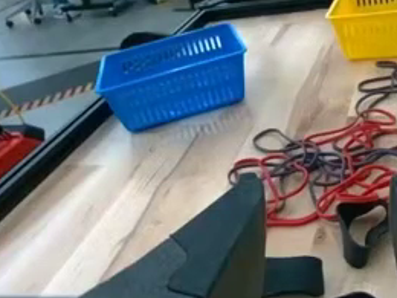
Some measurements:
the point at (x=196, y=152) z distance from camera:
18 in
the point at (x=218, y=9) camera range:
31 in
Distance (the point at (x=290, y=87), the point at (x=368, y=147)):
6 in
